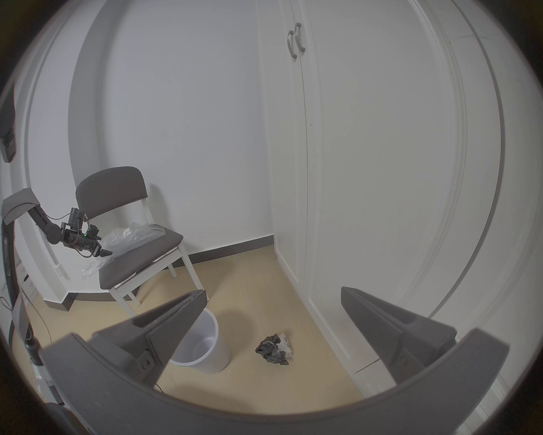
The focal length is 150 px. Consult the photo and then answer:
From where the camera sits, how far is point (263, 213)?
1.078 metres

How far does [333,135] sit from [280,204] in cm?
42.3

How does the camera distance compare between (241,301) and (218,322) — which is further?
(241,301)

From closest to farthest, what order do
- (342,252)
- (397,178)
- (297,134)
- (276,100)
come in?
(397,178)
(342,252)
(297,134)
(276,100)

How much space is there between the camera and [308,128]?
1.109 feet

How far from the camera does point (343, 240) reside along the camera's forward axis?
321 millimetres

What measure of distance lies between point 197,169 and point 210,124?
0.286m

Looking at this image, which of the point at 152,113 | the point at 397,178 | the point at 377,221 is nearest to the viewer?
the point at 397,178

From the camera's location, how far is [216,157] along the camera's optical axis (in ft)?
2.705

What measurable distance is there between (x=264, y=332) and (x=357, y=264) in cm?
56.3

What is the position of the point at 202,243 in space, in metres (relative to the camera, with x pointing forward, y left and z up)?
(1.016, 0.505, -0.187)

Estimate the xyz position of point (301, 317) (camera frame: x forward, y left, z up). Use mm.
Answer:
(631, -155, -493)

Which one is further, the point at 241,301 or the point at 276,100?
the point at 241,301

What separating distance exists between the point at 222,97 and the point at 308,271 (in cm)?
102.2

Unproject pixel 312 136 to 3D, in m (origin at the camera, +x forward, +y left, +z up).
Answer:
(0.333, -0.107, 0.208)

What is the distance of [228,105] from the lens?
71.5 centimetres

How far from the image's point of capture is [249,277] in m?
0.907

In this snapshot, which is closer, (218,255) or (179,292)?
(179,292)

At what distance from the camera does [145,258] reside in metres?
0.422

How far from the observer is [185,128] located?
69.3 centimetres

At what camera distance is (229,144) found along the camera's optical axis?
81.7 cm

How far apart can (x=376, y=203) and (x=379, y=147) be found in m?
0.091

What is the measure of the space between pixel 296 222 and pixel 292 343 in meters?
0.533
